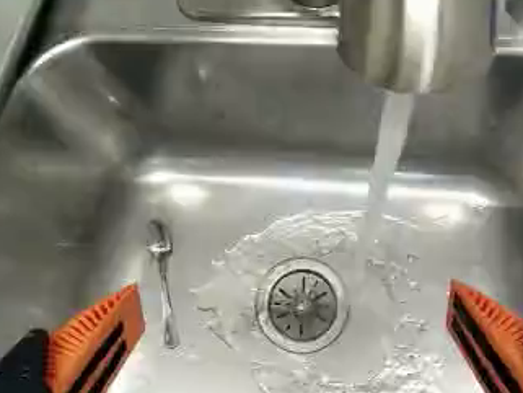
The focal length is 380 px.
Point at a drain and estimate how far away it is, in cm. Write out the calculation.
Pixel: (300, 300)
Opposite edges: (289, 259), (312, 351)
Size in pixels = √((312 − 289)² + (351 − 259)²) = 95 px
Physical size ≈ 10.8 cm
Distance from the camera = focal length × physical size ÷ size in pixels = 380 × 10.8 ÷ 95 = 43.2 cm
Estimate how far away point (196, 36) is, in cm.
32.7
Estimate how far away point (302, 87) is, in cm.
35.8
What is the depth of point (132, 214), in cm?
47.2
